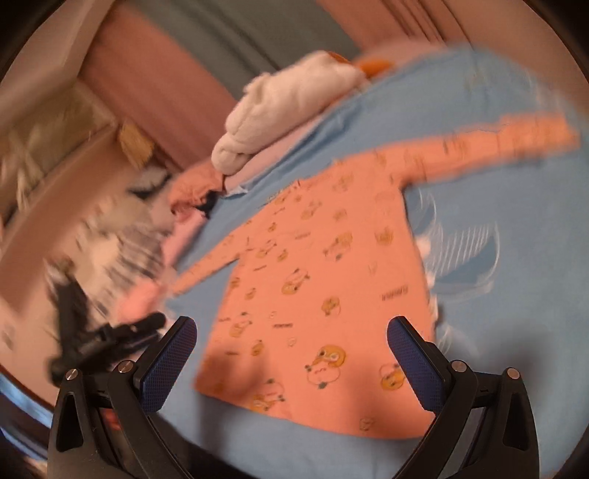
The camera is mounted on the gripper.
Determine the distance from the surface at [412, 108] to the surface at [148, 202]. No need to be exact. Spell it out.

sixty-one inches

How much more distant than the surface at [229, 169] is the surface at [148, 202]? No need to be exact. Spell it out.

twenty-two inches

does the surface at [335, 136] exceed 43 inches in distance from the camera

no

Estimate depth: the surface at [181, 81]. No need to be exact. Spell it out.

forty-one inches

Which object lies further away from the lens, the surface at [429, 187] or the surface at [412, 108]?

the surface at [412, 108]

